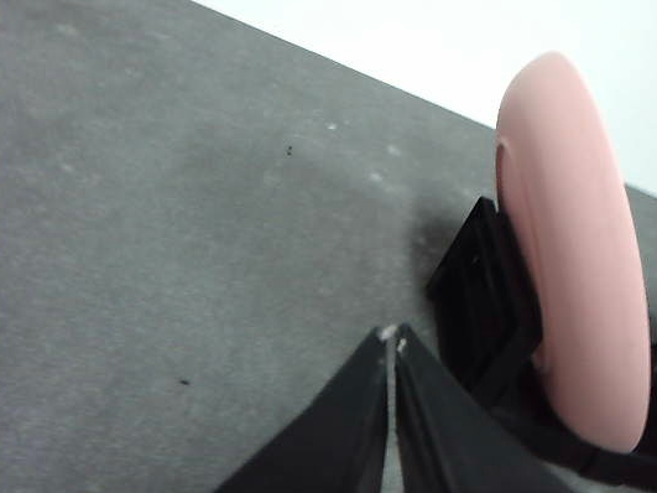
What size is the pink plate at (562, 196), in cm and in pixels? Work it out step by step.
True size ≈ 17.5 cm
Opposite edges: (532, 62), (619, 451)
Apparent size = √((619 − 532)² + (451 − 62)²) = 399 px
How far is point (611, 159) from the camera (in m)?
0.21
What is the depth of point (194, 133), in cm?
42.3
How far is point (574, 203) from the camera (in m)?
0.21
